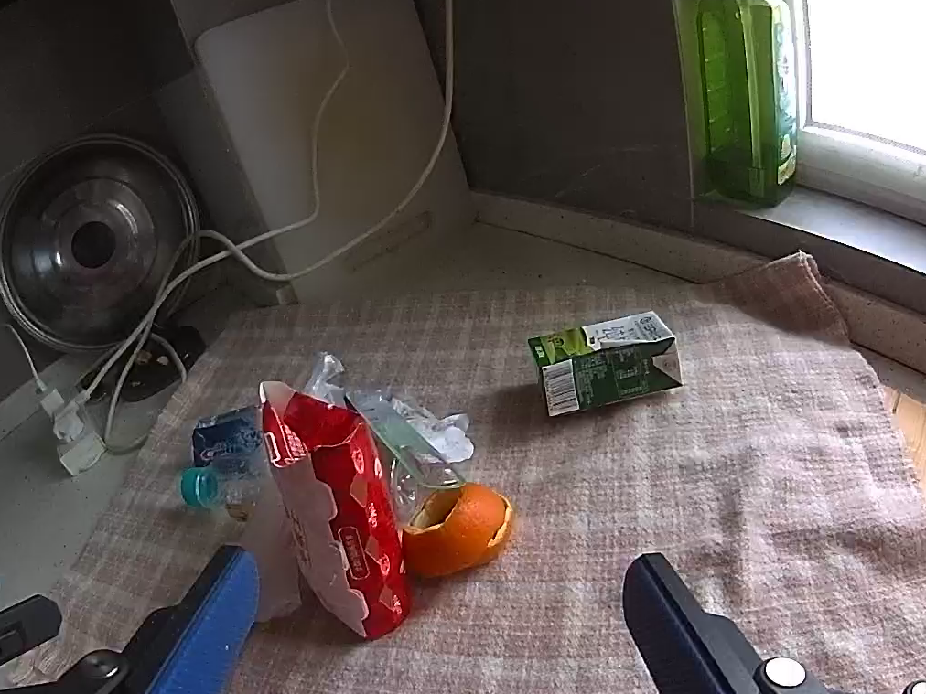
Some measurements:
The depth of the green soap bottle is 398 mm.
Edge to edge, the paper bag spans 53 mm.
Measured from the camera, the farther of the green carton and the orange peel is the green carton.
Looking through the camera, the paper bag is about 263 mm away.
